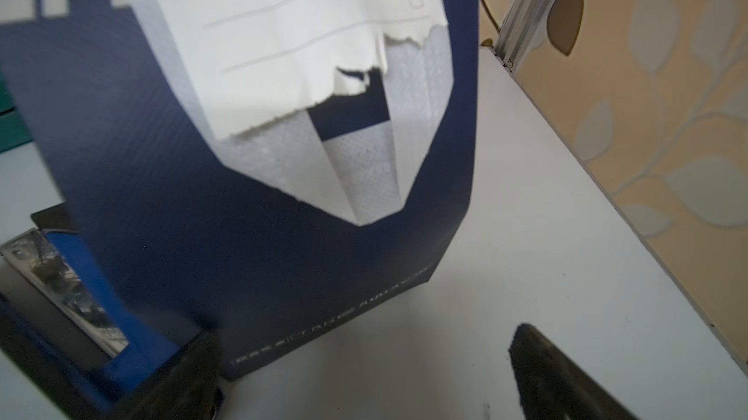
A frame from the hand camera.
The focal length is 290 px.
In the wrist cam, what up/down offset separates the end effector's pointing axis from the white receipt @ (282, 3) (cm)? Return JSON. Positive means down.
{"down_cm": -9.2}
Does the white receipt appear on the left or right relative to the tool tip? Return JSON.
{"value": "left"}
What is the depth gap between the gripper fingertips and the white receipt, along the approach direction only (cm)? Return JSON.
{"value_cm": 1.4}
